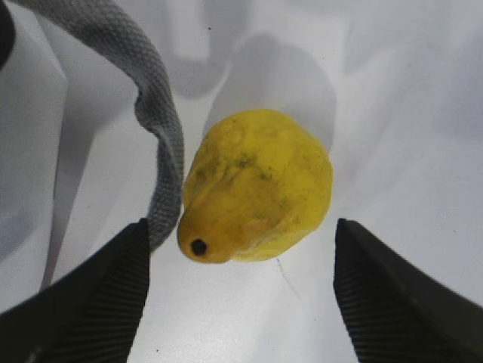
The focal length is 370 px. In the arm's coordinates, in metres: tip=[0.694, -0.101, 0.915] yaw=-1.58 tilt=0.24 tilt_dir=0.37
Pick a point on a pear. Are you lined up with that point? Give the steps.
Pear: pixel (256, 190)
Going straight down, the gripper lands at: (243, 220)
Gap right in the picture ≈ 0.005 m
Gap up in the picture ≈ 0.010 m
Picture right, in the arm's axes = (cos(yaw), sin(yaw)) = (cos(-1.58), sin(-1.58)) = (-0.009, -1.000)
Picture up, in the arm's axes = (-sin(yaw), cos(yaw)) = (1.000, -0.009)
Move = gap right × picture right + gap up × picture up = 0.005 × (-0.009, -1.000) + 0.010 × (1.000, -0.009) = (0.010, -0.005) m
Goal = tip + move = (0.694, -0.101) + (0.010, -0.005) = (0.704, -0.106) m
Length of the move = √(0.010² + (-0.005)²) = 0.011 m
Lined up (within 0.02 m)? 0.011 < 0.02, so yes
